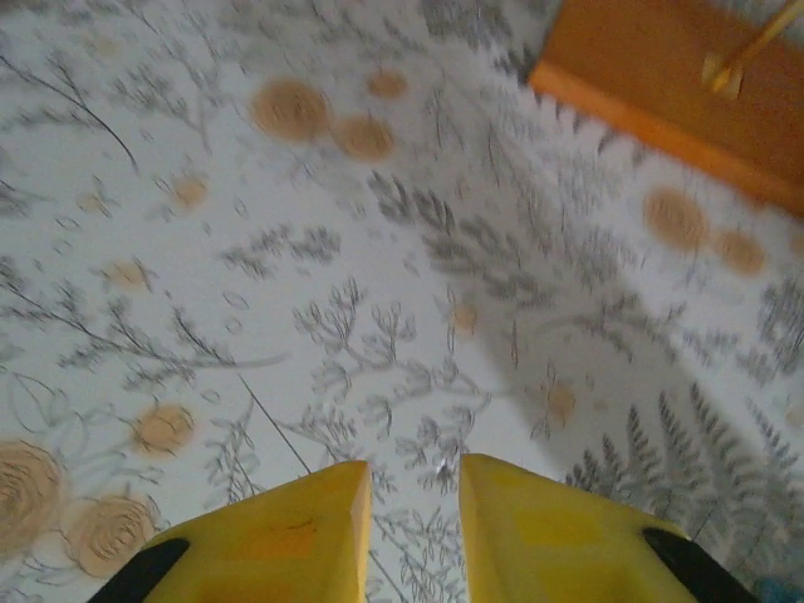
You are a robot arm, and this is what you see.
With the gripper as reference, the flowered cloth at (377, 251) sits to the left.
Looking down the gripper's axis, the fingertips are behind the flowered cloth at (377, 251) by 148 mm.
